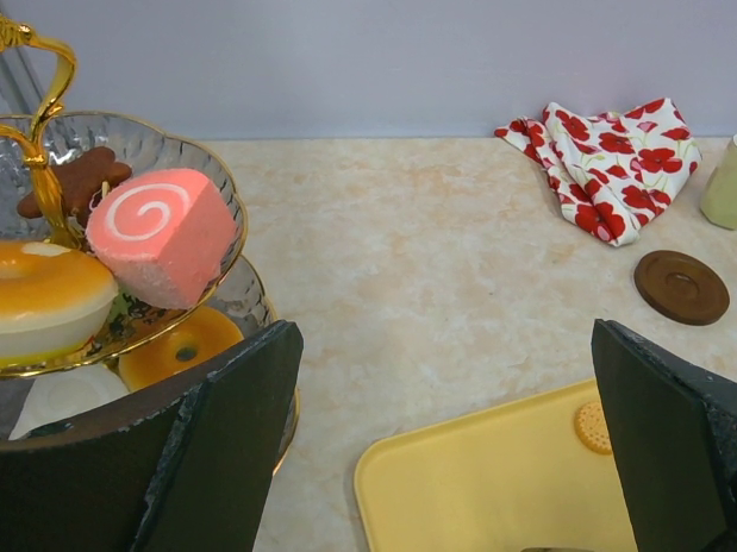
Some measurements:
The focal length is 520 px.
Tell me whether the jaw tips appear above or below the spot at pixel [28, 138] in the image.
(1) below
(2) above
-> (1) below
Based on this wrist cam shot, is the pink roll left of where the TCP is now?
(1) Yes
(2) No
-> (1) Yes
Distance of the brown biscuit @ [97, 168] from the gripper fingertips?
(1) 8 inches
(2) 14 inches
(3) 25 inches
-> (1) 8 inches
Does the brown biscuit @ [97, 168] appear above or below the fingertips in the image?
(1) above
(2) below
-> (1) above
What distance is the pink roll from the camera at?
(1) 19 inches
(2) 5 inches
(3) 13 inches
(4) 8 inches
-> (4) 8 inches
